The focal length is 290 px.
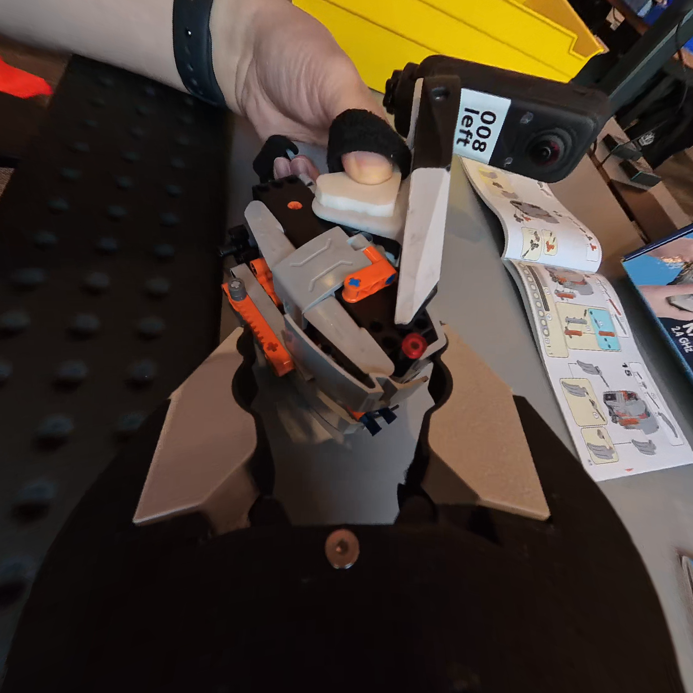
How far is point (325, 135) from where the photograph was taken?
0.169 m

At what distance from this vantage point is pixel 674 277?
259 millimetres

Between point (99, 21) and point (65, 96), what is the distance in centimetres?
4.5

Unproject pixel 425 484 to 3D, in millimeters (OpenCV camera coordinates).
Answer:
(20, 35, 75)

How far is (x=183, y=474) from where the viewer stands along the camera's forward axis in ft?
0.218

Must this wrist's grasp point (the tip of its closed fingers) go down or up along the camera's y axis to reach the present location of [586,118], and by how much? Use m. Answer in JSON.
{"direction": "up", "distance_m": 0.107}

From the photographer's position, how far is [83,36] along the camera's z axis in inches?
6.65

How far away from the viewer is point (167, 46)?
0.166 meters

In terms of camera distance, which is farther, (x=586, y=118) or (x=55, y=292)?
(x=586, y=118)

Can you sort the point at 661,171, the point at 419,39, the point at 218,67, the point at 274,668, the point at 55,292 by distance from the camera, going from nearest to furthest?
1. the point at 274,668
2. the point at 55,292
3. the point at 218,67
4. the point at 419,39
5. the point at 661,171

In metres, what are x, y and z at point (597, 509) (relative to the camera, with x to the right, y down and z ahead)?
(0.051, 0.033, 0.060)

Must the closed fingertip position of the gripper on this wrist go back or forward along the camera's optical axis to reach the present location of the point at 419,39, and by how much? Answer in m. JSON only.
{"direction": "forward", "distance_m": 0.126}

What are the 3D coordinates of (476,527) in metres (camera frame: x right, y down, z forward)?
(0.028, 0.039, 0.063)

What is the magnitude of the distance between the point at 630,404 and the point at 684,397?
0.083 m

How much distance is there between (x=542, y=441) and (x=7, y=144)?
44.4 centimetres

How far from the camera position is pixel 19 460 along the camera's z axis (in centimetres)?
9.9

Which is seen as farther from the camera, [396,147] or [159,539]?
[396,147]

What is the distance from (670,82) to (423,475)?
2.663 m

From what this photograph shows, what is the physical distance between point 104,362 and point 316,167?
0.148 m

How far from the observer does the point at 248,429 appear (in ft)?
0.254

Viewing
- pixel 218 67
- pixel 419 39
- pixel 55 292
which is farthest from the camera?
pixel 419 39

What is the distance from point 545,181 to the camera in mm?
186

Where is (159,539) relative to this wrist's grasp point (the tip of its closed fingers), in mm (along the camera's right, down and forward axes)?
(-34, 50, -98)

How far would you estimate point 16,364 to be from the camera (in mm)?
110

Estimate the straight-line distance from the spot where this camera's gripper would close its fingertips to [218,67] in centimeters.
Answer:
16.6

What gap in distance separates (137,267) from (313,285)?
0.093 metres

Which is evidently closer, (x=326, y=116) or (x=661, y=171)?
(x=326, y=116)
